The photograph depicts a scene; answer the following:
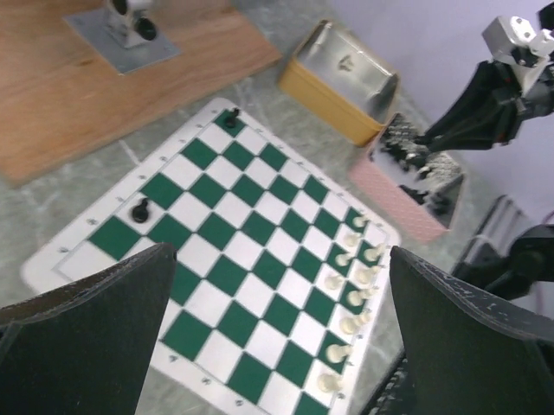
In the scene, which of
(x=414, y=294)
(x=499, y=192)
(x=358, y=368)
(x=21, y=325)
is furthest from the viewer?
(x=499, y=192)

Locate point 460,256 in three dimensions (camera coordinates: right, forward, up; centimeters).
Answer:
(30.5, 60.3, -8.1)

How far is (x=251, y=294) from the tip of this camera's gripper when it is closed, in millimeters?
268

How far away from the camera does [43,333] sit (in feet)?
0.24

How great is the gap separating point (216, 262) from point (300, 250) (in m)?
0.11

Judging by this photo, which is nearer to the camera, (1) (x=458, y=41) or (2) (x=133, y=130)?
(2) (x=133, y=130)

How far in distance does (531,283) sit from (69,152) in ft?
1.92

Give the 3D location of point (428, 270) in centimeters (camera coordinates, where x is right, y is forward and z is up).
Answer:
(4.5, 10.9, -1.9)

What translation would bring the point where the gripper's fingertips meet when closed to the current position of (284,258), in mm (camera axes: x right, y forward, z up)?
(8, 296, -42)

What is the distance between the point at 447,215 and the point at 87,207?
50.8cm

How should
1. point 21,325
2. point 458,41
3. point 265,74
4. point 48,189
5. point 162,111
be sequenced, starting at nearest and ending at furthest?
point 21,325 < point 48,189 < point 162,111 < point 265,74 < point 458,41

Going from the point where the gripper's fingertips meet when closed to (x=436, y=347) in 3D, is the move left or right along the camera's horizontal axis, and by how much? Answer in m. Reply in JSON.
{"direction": "right", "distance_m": 0.041}

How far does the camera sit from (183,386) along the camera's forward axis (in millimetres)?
335

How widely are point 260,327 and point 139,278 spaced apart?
0.964ft

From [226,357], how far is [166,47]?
0.40 meters

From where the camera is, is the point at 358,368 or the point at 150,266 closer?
the point at 150,266

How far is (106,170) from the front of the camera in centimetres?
40.2

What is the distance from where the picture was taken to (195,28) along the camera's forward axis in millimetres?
557

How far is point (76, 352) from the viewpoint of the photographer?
0.09 m

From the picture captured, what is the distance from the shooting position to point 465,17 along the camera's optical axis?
0.68 meters

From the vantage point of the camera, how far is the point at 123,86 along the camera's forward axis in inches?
17.68

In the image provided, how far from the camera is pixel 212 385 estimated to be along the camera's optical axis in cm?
34.5

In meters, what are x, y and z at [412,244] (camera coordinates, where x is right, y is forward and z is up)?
(0.208, 0.563, -0.056)

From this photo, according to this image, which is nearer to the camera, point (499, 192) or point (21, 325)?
point (21, 325)

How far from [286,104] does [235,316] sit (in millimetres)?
344

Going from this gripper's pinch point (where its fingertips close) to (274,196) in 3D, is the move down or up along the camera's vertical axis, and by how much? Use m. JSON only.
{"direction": "up", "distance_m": 0.032}

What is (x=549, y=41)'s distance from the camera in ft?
1.12
